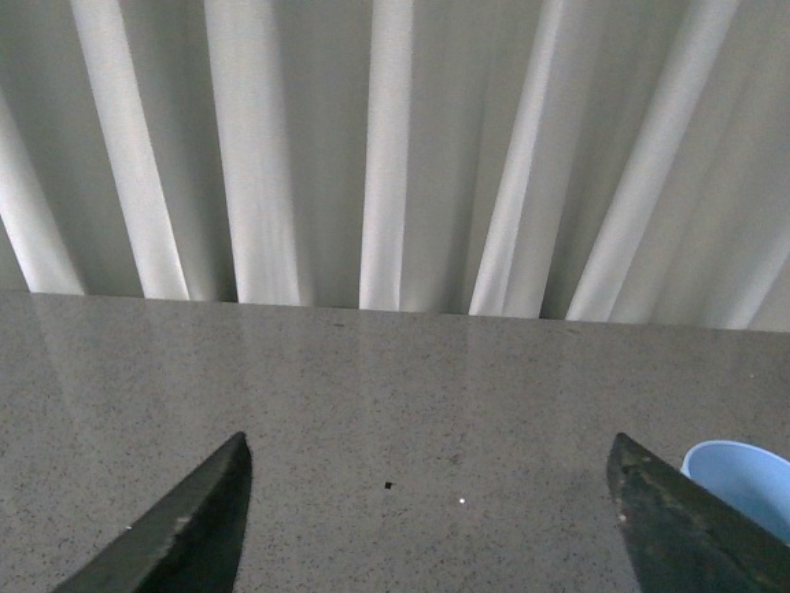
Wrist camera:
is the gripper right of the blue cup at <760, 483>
no
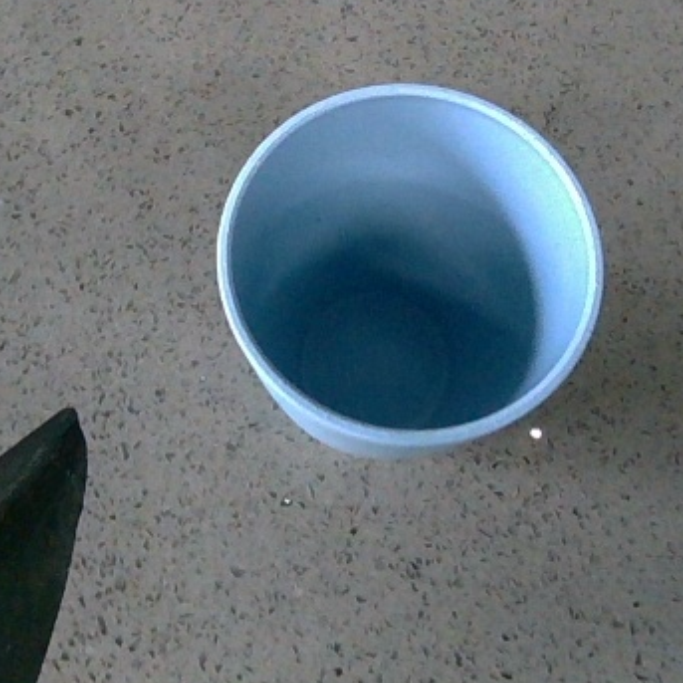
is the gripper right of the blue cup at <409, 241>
no
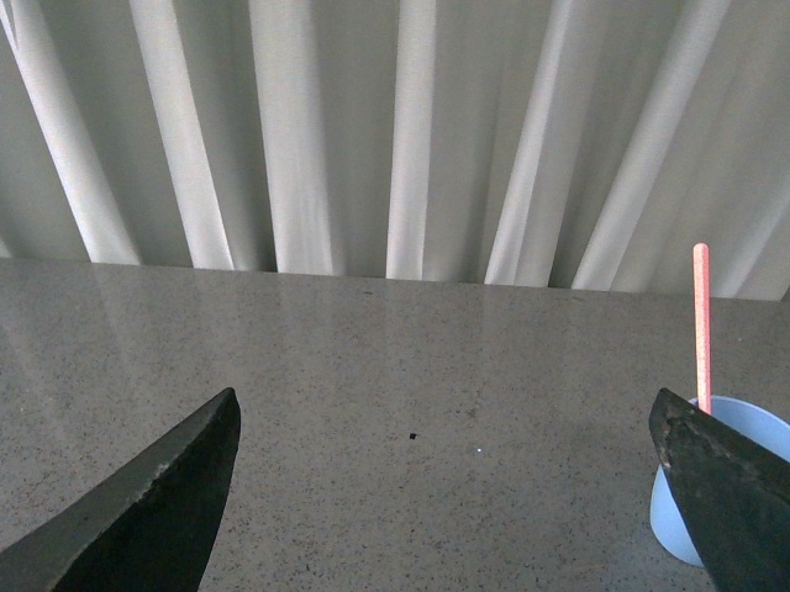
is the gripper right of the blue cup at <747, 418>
no
